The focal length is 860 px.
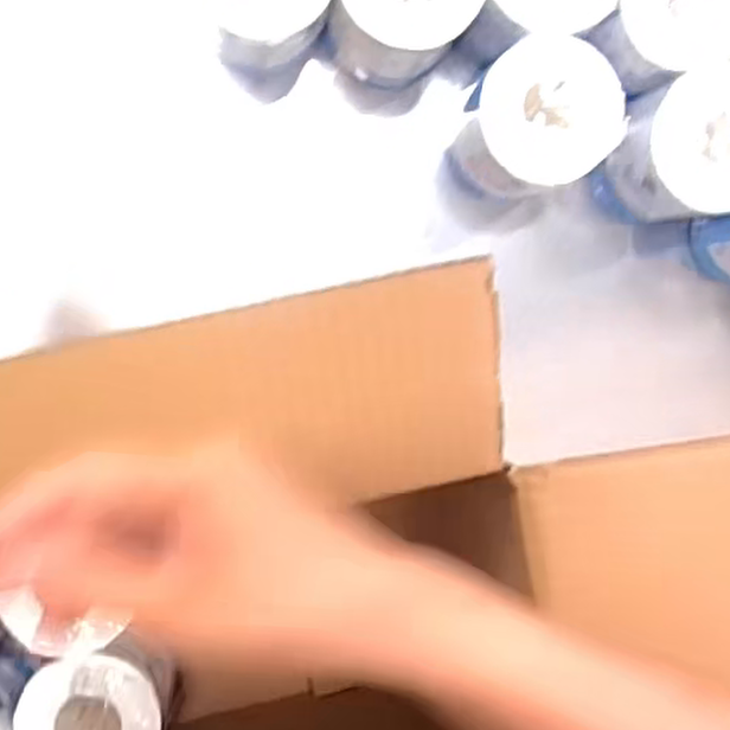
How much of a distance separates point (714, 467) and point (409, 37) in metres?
0.358

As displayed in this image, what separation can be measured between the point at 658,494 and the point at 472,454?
3.14 inches

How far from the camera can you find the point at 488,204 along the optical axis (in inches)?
27.34

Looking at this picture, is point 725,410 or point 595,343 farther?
point 725,410

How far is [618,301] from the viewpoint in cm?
76.6

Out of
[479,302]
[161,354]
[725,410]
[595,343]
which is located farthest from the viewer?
[725,410]

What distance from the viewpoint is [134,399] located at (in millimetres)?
300

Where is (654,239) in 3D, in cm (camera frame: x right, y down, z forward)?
(23.6, -10.2, 72.4)

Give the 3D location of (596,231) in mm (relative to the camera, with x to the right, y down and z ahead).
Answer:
(191, -111, 732)

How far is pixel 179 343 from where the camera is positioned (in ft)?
0.989

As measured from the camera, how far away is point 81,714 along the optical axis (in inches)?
21.93

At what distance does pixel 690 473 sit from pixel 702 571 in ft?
0.135

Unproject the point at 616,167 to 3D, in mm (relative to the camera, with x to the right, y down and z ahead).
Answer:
(189, -150, 669)

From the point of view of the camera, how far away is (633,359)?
0.792m

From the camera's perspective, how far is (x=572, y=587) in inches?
14.55

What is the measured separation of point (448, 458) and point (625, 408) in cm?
49.3

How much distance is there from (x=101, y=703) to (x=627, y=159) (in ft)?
1.762

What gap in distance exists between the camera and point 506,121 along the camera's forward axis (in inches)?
23.40

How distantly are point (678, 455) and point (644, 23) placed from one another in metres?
0.360

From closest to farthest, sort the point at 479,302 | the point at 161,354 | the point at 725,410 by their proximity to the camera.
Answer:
the point at 161,354 < the point at 479,302 < the point at 725,410

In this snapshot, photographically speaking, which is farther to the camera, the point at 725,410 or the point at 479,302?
the point at 725,410

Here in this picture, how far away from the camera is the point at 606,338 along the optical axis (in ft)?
2.557
